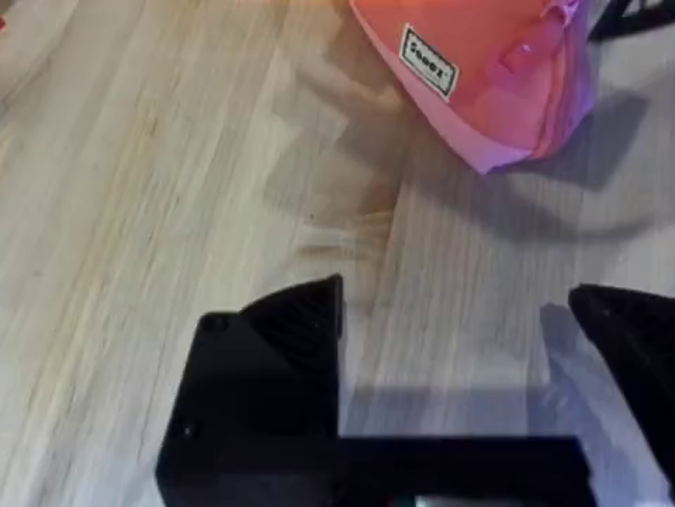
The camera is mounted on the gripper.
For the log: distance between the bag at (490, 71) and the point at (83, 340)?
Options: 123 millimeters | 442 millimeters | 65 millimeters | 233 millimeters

233 millimeters

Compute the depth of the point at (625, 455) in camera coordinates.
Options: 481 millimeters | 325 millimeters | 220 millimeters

220 millimeters

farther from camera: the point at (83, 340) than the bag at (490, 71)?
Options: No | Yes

Yes

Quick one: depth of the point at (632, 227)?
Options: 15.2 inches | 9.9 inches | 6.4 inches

9.9 inches

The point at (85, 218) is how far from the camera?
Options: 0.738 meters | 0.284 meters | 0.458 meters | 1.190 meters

0.284 meters

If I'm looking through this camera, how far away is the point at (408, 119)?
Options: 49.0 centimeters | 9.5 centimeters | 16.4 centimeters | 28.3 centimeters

28.3 centimeters

